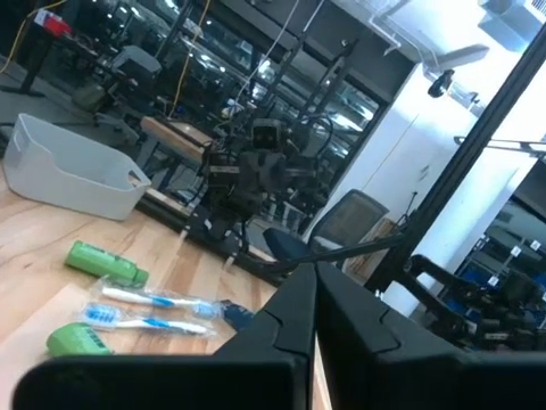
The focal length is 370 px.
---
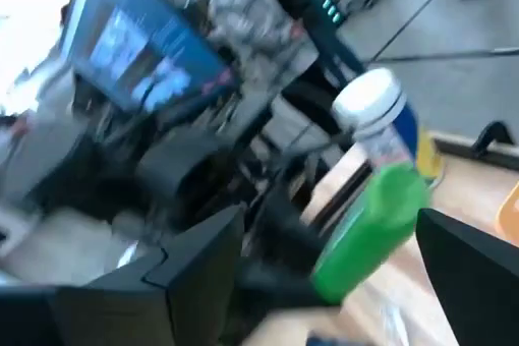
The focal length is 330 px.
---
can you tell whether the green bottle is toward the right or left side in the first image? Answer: left
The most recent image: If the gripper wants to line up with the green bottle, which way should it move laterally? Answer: right
